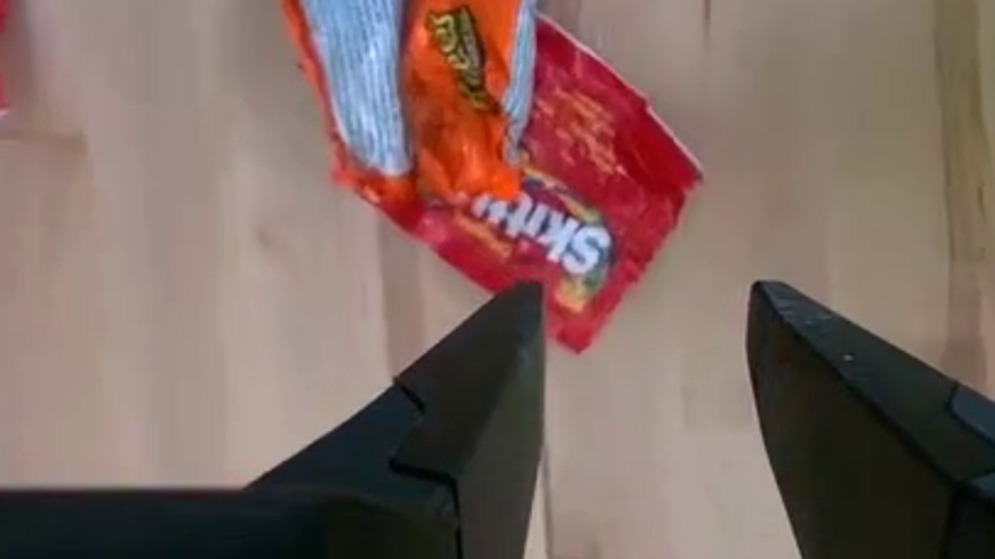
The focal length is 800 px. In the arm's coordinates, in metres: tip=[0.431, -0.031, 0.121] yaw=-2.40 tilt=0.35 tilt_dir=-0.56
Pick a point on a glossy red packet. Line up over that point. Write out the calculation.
Glossy red packet: at (572, 236)
Spot straight below the gripper: (670, 246)
Gap right in the image: about -0.027 m
Gap up in the image: about 0.003 m
Image right, in the arm's axes = (cos(yaw), sin(yaw)) = (cos(-2.40), sin(-2.40)) = (-0.737, -0.675)
Image up, in the arm's axes = (-sin(yaw), cos(yaw)) = (0.675, -0.737)
Move = gap right * image right + gap up * image up = -0.027 * (-0.737, -0.675) + 0.003 * (0.675, -0.737) = (0.022, 0.016) m
Target = tip + move = (0.431, -0.031) + (0.022, 0.016) = (0.453, -0.015) m
Distance to move = sqrt(0.022^2 + 0.016^2) = 0.027 m
Lined up before moving (within 0.02 m)? 0.027 >= 0.02, so no
